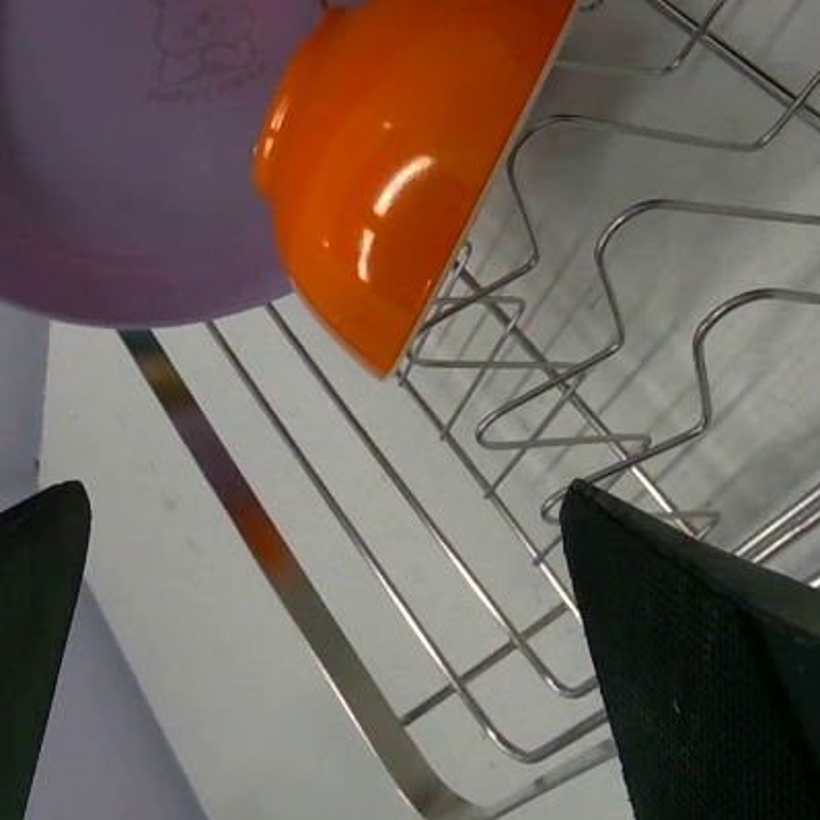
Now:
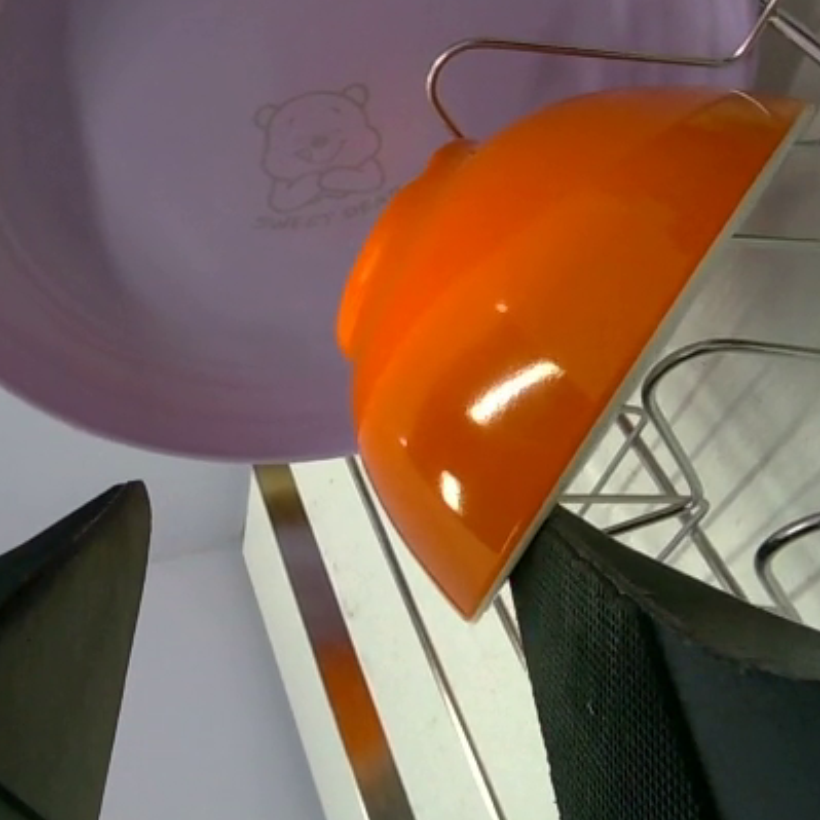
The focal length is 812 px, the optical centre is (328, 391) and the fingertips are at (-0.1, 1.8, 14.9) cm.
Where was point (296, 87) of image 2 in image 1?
out of view
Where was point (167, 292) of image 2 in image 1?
[64, 162]
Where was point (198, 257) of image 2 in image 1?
[93, 128]
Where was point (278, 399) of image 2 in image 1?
[158, 264]
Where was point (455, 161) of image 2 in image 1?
[341, 17]
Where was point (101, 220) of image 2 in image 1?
[15, 87]
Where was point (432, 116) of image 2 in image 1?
out of view
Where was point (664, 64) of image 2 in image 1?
out of view
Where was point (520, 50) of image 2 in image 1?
out of view
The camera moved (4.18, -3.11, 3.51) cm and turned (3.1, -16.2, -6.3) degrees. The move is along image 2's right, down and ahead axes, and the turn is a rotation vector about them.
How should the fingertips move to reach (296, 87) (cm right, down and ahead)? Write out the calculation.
Match in image 1: out of view, so can't triangulate
Depth by eye ~ 17.6 cm
Right of the camera = (x - centre x) * depth / focal length = (296 - 328) * 17.6 / 812 = -0.7 cm
Down from the camera = (y - centre y) * depth / focal length = (87 - 391) * 17.6 / 812 = -6.6 cm
Offset = (right, down, depth) - fingertips = (-0.7, -6.6, 17.6) - (-0.1, 1.8, 14.9) = (-0.6, -8.4, 2.7) cm
Between the fingers? no
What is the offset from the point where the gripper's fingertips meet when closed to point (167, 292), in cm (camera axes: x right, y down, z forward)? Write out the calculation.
Match in image 1: (64, 162)
Lens distortion: small
With the camera's turn undone = (64, 162) rotated by (-3.1, 16.2, 6.3) degrees = (326, 204)
Parallax in x = 326 - 167 = 159 px
Pixels from centre = 326 - 328 = -2 px
Depth = (focal length * move right - pixels from centre * move ahead) / parallax = (812 * 4.18 - (-2) * 3.51) / 159 = (3394.16 - (-7.02)) / 159 = 3401.18 / 159 = 21.4 cm
Right of the camera = (x - centre x) * depth / focal length = (167 - 328) * 21.4 / 812 = -4.2 cm
Down from the camera = (y - centre y) * depth / focal length = (292 - 391) * 21.4 / 812 = -2.6 cm
Offset = (right, down, depth) - fingertips = (-4.2, -2.6, 21.4) - (-0.1, 1.8, 14.9) = (-4.1, -4.4, 6.5) cm
Between the fingers? no
